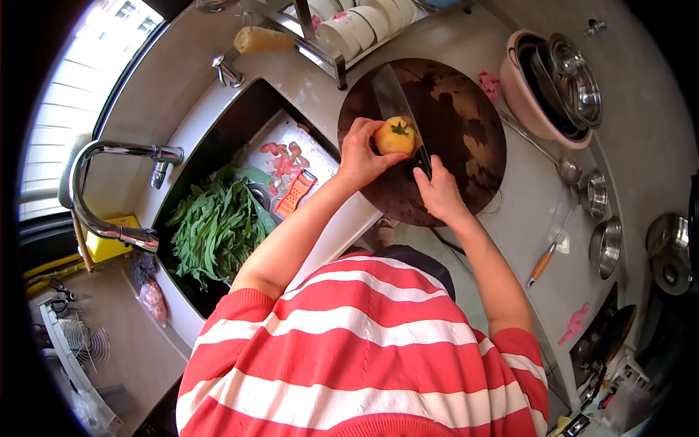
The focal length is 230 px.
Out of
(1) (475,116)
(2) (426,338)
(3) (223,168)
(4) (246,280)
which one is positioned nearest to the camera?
(2) (426,338)

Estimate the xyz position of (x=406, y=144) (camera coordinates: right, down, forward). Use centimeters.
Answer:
(7.4, -13.8, 35.1)

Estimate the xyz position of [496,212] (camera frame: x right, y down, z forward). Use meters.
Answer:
(0.320, -0.038, 0.465)

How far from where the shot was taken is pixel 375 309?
9.69 inches

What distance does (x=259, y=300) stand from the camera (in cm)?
23.6

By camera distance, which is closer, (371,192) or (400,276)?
(400,276)

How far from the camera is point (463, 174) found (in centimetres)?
41.4

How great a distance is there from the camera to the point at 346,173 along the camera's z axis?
0.336 metres

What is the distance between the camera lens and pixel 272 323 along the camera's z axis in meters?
0.209

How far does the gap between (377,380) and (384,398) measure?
0.058 ft

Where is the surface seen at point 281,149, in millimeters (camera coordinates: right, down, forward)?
(-257, -250, 653)

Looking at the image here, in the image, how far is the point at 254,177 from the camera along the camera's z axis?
26.04 inches

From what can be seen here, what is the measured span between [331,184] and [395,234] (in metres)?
0.966

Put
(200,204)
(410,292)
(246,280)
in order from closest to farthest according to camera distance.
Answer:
(246,280) → (410,292) → (200,204)

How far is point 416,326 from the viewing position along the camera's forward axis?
22.2 centimetres

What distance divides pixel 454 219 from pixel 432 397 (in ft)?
0.803

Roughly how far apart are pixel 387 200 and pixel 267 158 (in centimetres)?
45.8

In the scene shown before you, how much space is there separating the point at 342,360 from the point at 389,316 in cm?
9.7

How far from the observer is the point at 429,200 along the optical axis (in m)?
0.331

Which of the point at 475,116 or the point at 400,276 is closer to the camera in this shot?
the point at 400,276

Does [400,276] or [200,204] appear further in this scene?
[200,204]

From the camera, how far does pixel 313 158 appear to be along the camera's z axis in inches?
25.78

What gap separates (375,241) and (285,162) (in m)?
0.712
